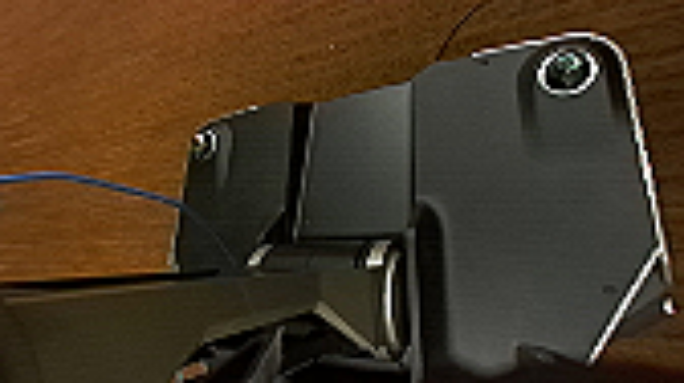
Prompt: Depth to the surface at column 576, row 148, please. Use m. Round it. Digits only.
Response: 0.40

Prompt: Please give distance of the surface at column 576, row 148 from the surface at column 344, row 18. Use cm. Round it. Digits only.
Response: 60

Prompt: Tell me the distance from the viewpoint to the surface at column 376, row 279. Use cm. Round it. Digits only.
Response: 36

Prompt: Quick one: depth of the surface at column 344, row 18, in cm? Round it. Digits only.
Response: 82

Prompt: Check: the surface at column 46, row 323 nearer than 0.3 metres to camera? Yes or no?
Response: yes

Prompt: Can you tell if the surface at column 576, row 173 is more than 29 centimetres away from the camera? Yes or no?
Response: yes

